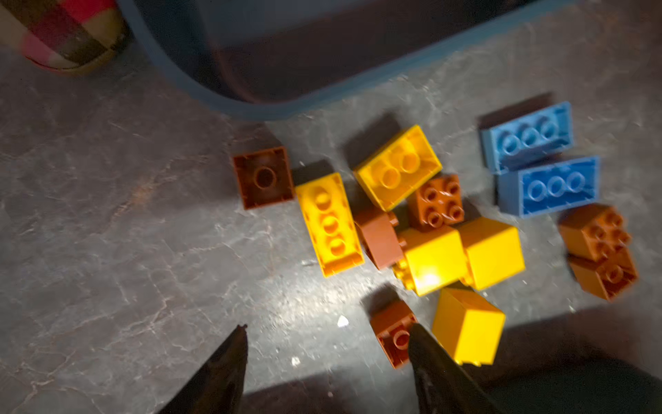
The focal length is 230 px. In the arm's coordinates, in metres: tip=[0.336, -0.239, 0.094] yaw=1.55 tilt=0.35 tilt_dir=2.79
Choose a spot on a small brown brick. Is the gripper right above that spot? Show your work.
Small brown brick: pixel (392, 331)
Spot straight below the gripper: (313, 261)
Gap right in the image ~ 0.058 m
Gap up in the image ~ -0.047 m
Image right, in the arm's axes = (cos(yaw), sin(yaw)) = (cos(1.55), sin(1.55)) = (0.021, 1.000)
Image up, in the arm's axes = (-sin(yaw), cos(yaw)) = (-1.000, 0.021)
Move = gap right * image right + gap up * image up = 0.058 * (0.021, 1.000) + (-0.047) * (-1.000, 0.021) = (0.048, 0.057) m
Goal = tip + move = (0.336, -0.239) + (0.048, 0.057) = (0.384, -0.182) m
Distance to move = sqrt(0.048**2 + 0.057**2) = 0.075 m
Lined up (within 0.02 m)? 0.075 >= 0.02, so no
